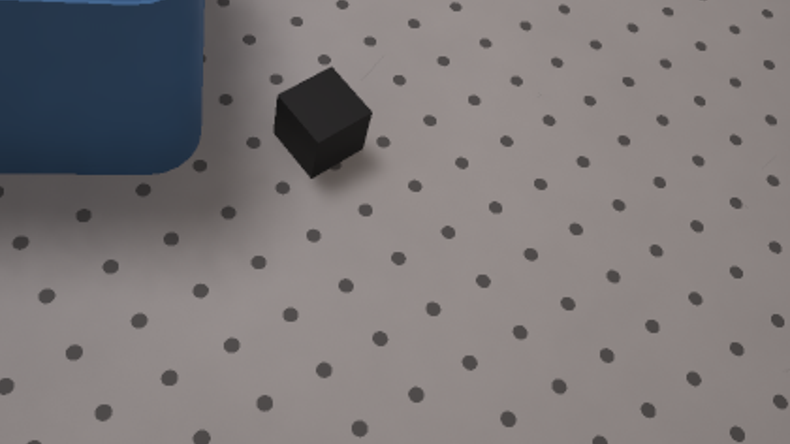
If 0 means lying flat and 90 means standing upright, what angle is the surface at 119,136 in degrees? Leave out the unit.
90
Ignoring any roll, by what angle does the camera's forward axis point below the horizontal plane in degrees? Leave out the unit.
60
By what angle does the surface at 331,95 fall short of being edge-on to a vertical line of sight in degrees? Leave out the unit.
90
